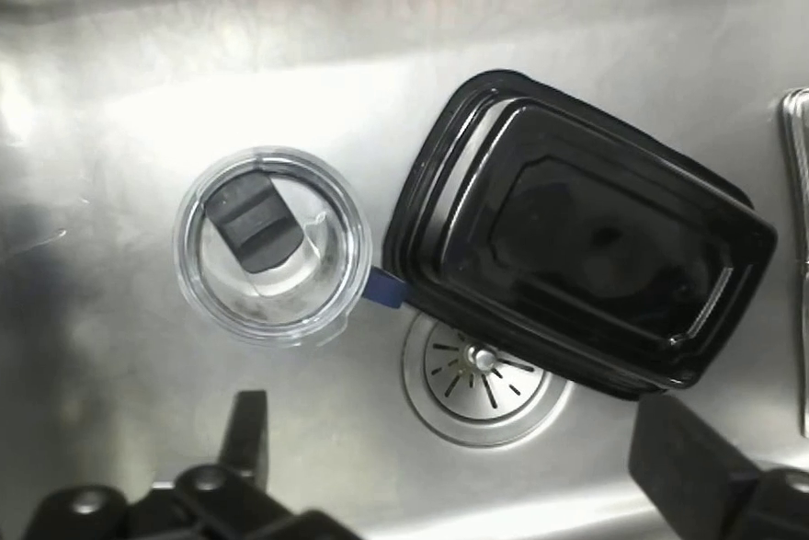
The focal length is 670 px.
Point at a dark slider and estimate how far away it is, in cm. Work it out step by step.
Position in the image: (254, 221)
Edges: (228, 181), (281, 265)
Size in the image = √((281 − 228)² + (265 − 181)²) = 99 px
Real size ≈ 4.4 cm
Distance from the camera = focal length × real size / size in the image = 670 × 4.4 / 99 = 29.8 cm
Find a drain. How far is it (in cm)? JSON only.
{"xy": [491, 386], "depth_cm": 44.6}
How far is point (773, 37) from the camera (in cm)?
40.4
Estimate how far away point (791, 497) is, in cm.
11.1
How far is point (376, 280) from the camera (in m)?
0.320
